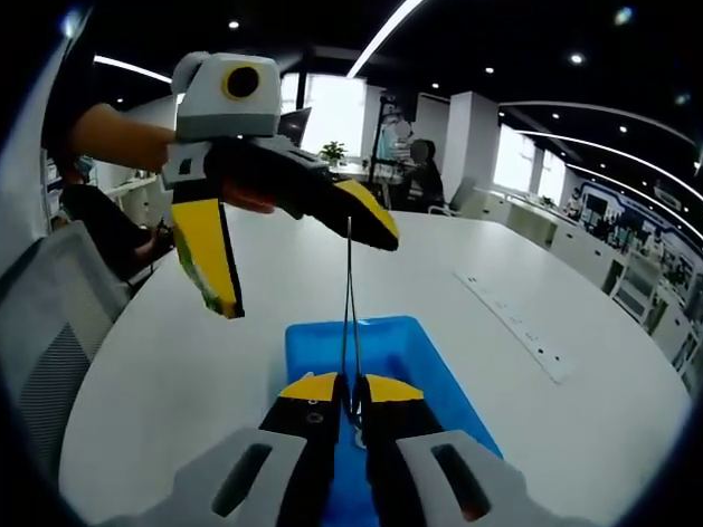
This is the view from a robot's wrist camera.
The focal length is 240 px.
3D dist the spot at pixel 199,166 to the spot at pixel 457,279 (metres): 0.425
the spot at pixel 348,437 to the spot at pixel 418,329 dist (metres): 0.113
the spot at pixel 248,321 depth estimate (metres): 0.260
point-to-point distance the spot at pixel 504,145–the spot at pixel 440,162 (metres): 1.620
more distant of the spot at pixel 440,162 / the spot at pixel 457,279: spot at pixel 440,162
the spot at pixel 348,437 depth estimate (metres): 0.148
